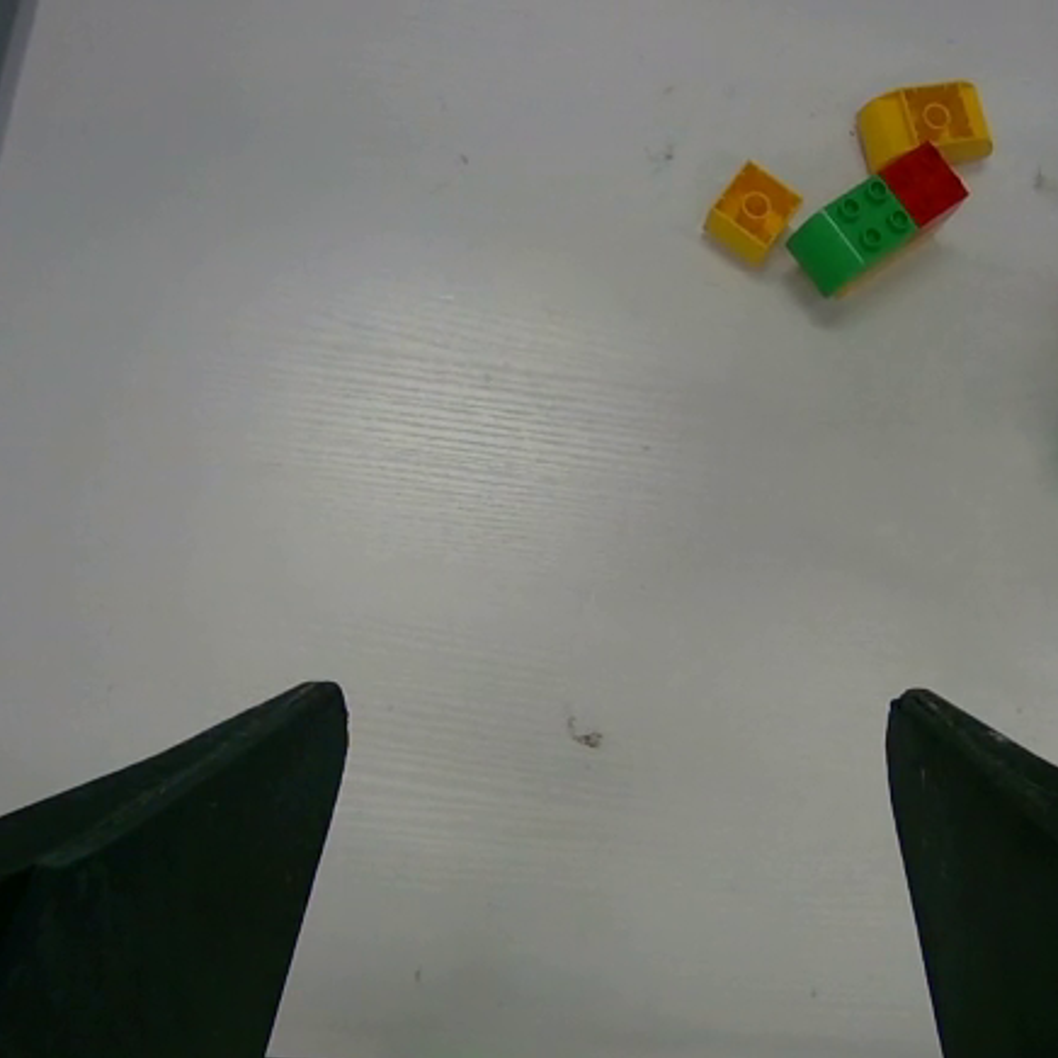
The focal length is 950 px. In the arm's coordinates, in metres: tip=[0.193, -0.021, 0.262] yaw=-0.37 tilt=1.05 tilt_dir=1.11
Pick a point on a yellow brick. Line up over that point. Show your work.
Yellow brick: pixel (940, 115)
Where the gripper would land: (538, 732)
Error right in the image ~ 0.181 m
Error up in the image ~ 0.291 m
Image right, in the arm's axes = (cos(yaw), sin(yaw)) = (cos(-0.37), sin(-0.37)) = (0.932, -0.362)
Image up, in the arm's axes = (-sin(yaw), cos(yaw)) = (0.362, 0.932)
Move = error right * image right + error up * image up = 0.181 * (0.932, -0.362) + 0.291 * (0.362, 0.932) = (0.274, 0.206) m
Target = tip + move = (0.193, -0.021) + (0.274, 0.206) = (0.467, 0.185) m
Distance to move = sqrt(0.274**2 + 0.206**2) = 0.343 m
Already lined up (within 0.02 m)? 0.343 >= 0.02, so no
